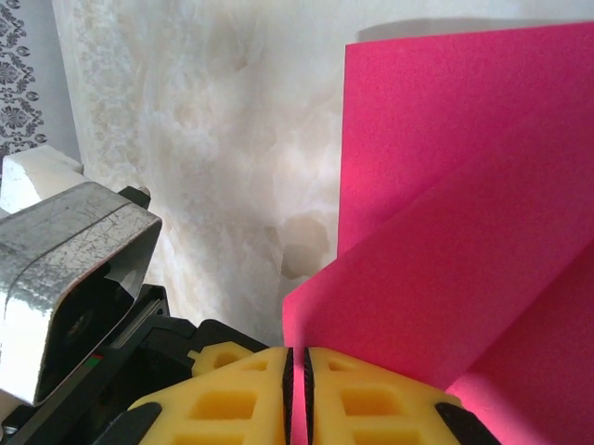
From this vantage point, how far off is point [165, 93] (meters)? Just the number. 0.216
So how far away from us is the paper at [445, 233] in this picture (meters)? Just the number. 0.074
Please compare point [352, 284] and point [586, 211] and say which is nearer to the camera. point [586, 211]
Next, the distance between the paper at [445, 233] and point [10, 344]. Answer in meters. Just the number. 0.108
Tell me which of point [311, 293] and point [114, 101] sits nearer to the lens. point [311, 293]
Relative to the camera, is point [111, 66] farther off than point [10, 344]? yes
